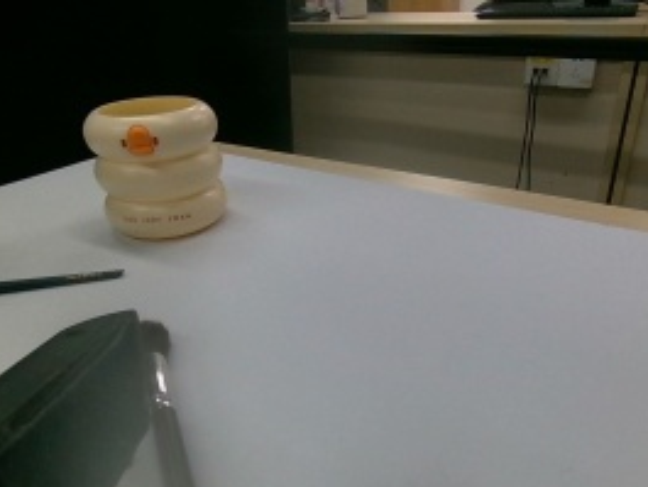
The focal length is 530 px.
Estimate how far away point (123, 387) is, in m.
0.080
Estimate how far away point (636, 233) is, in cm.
41.1
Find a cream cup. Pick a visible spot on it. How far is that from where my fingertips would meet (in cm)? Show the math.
Where the fingertips would meet: pixel (396, 333), depth ≈ 11.2 cm
Cream cup: pixel (150, 128), depth ≈ 38.4 cm
Ahead = object depth - fingertip depth = 38.4 - 11.2 = 27.2 cm
Right of the fingertips ≈ -15.6 cm
Down from the fingertips ≈ -12.9 cm
Straight-line distance = √(ahead² + right² + down²) = √(27.2² + (-15.6)² + (-12.9)²) = 33.9 cm
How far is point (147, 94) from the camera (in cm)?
111.2
